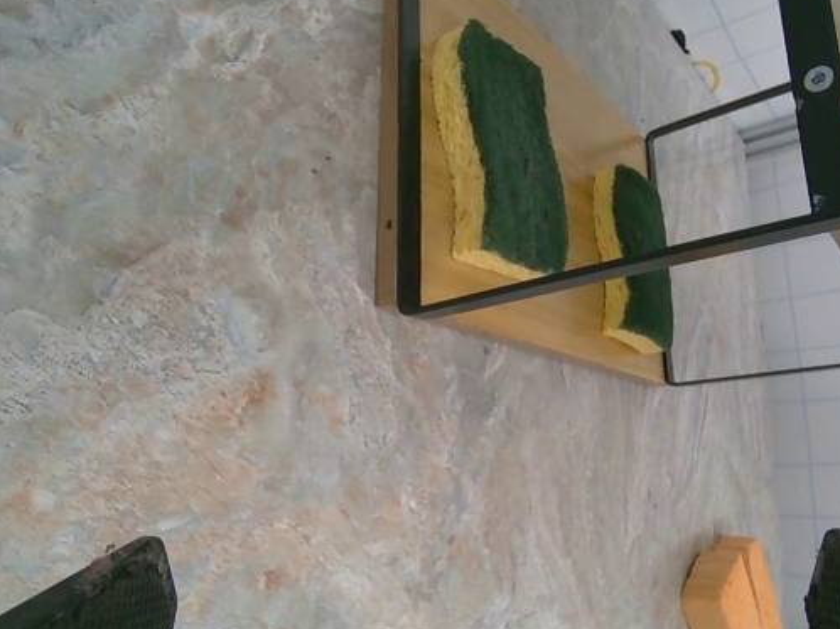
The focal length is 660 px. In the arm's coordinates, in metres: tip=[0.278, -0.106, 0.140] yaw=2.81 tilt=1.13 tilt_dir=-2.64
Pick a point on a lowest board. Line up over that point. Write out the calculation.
Lowest board: at (577, 322)
Going straight down, the gripper lands at: (72, 544)
Gap right in the image ≈ 0.254 m
Gap up in the image ≈ 0.116 m
Image right, in the arm's axes = (cos(yaw), sin(yaw)) = (cos(2.81), sin(2.81)) = (-0.946, 0.326)
Image up, in the arm's axes = (-sin(yaw), cos(yaw)) = (-0.326, -0.946)
Move = gap right × image right + gap up × image up = 0.254 × (-0.946, 0.326) + 0.116 × (-0.326, -0.946) = (-0.278, -0.027) m
Target = tip + move = (0.278, -0.106) + (-0.278, -0.027) = (0.000, -0.133) m
Length of the move = √((-0.278)² + (-0.027)²) = 0.279 m
Already lined up (within 0.02 m)? 0.279 ≥ 0.02, so no
